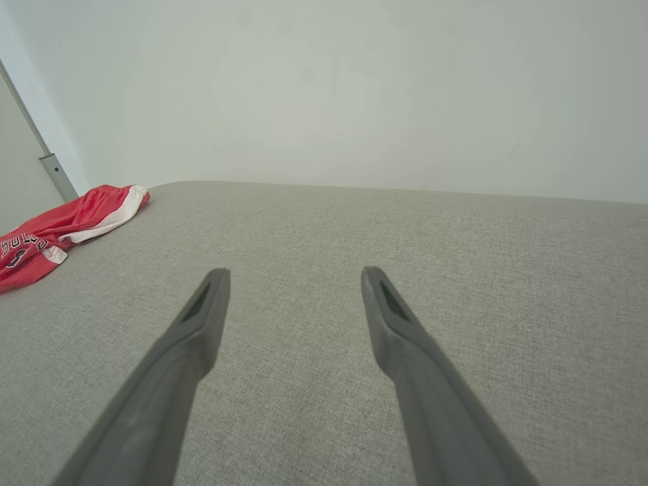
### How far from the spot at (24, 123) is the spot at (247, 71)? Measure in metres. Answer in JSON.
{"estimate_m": 0.725}

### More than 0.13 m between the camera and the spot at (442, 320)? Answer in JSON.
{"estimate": true}

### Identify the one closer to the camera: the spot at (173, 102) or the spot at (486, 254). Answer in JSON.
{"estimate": "spot at (486, 254)"}

